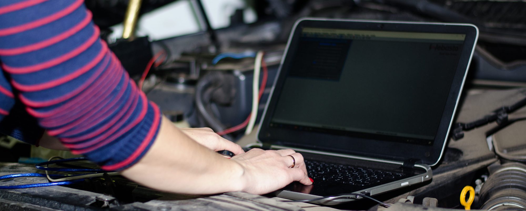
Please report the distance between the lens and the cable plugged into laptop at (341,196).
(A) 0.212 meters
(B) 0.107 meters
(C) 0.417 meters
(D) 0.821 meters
(D)
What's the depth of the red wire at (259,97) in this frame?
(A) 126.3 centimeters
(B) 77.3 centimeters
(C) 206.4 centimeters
(A)
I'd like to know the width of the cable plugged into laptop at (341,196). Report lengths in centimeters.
0.6 centimeters
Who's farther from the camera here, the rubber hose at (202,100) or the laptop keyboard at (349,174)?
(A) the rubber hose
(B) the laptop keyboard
(A)
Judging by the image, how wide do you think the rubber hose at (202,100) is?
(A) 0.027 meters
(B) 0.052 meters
(A)
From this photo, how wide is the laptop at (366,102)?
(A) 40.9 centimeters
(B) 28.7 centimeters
(A)
